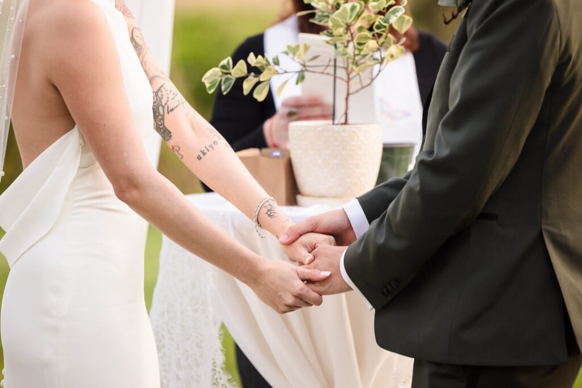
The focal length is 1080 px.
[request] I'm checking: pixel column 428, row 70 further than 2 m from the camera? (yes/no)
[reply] yes
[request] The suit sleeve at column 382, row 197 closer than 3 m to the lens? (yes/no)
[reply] yes
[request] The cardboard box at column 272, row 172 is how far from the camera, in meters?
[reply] approx. 2.02 m
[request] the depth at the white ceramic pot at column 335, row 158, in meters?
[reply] approx. 1.94 m
